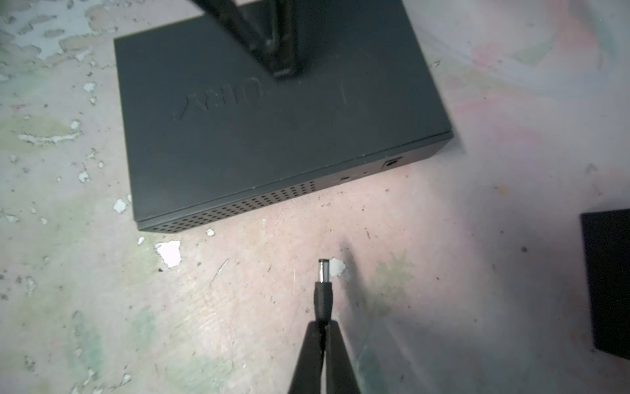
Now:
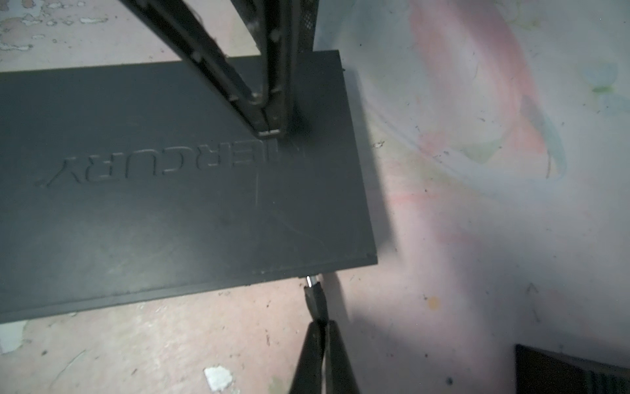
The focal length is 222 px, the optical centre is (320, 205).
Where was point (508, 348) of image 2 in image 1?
[575, 218]
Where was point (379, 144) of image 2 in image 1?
[436, 63]
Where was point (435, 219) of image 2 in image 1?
[495, 122]
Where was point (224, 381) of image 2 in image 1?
[340, 268]
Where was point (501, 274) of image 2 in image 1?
[562, 160]
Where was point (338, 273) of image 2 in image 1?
[417, 176]
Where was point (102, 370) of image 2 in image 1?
[244, 271]
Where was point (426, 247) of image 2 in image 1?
[491, 146]
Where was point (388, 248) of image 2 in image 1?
[457, 150]
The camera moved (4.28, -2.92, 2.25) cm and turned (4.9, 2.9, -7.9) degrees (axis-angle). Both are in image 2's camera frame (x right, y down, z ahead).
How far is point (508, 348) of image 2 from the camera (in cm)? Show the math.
In image 1: (575, 218)
Lens distortion: small, but non-square pixels can throw off triangulation
Depth by eye ≈ 11.1 cm
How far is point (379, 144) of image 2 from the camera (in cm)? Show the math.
In image 1: (436, 63)
Lens distortion: small, but non-square pixels can throw off triangulation
Depth by eye ≈ 13.3 cm
